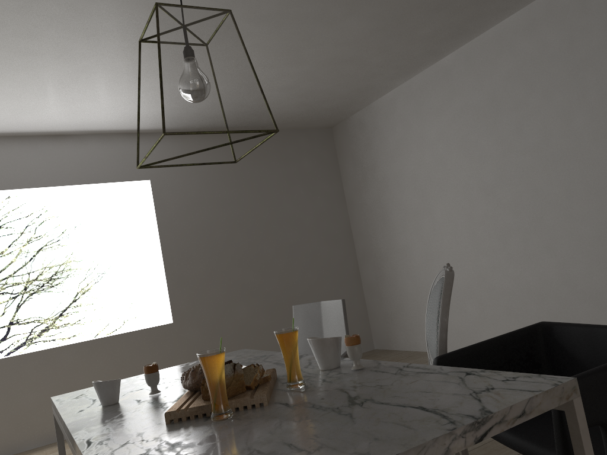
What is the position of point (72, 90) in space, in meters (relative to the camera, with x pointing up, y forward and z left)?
(0.92, 3.51, 1.54)

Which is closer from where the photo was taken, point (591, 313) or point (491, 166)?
point (591, 313)

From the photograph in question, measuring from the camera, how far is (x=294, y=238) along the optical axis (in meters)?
5.20

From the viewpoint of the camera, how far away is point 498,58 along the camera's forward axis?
3742mm

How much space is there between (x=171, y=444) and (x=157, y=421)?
10.3 inches

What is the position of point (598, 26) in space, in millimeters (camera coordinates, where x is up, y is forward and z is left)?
(1191, 3120, -1751)

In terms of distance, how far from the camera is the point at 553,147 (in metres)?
3.46

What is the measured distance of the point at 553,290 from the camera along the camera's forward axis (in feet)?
11.7

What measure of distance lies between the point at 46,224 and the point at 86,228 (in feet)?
1.06

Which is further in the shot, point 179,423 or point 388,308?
point 388,308

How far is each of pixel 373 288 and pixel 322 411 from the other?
423cm

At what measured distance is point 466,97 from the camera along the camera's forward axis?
4.03 meters

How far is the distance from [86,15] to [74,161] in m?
1.92

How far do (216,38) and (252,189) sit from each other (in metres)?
3.70

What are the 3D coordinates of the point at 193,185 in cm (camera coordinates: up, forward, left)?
(39, 479, 100)

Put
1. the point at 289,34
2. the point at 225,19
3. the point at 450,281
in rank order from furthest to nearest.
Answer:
the point at 289,34 > the point at 450,281 > the point at 225,19

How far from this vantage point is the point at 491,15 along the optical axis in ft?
11.6

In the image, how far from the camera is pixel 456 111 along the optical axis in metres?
4.13

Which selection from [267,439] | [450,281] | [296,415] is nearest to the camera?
[267,439]

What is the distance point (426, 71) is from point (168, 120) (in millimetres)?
3549

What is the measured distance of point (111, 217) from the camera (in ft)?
15.7

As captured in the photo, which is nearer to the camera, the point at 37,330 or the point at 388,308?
the point at 37,330

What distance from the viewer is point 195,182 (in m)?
4.81
